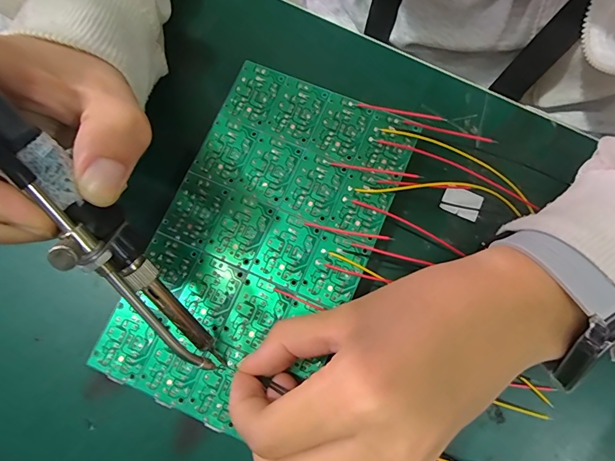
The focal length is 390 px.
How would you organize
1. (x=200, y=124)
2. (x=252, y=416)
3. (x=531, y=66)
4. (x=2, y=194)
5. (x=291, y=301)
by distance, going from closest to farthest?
(x=2, y=194), (x=252, y=416), (x=291, y=301), (x=200, y=124), (x=531, y=66)

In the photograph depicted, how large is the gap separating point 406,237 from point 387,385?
0.103 metres

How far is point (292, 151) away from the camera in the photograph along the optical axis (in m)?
0.203

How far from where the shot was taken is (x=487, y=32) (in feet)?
0.937

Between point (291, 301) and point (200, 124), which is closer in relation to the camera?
point (291, 301)

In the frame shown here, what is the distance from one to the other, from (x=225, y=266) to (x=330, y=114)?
3.76 inches

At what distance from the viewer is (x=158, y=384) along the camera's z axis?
0.180 m

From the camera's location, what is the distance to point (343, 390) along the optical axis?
120 mm

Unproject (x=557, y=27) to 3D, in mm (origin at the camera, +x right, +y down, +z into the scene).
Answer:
(169, -138, 263)

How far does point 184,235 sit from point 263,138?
64mm

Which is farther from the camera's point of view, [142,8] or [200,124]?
[200,124]

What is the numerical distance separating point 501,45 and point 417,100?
12.1 cm

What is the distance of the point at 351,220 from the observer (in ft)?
0.635

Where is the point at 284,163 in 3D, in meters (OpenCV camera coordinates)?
(-0.012, -0.035, 0.201)

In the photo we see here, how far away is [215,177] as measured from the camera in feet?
0.661

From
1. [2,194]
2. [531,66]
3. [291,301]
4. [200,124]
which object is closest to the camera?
[2,194]

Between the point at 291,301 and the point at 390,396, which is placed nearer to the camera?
the point at 390,396

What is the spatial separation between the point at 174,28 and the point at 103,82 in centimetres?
11.2

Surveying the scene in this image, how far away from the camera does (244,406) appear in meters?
0.149

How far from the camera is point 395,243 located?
0.685ft

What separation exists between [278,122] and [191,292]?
0.098 meters

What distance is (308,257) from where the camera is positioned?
191 millimetres

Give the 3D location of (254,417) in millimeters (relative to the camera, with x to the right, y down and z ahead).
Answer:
(-19, 66, 137)
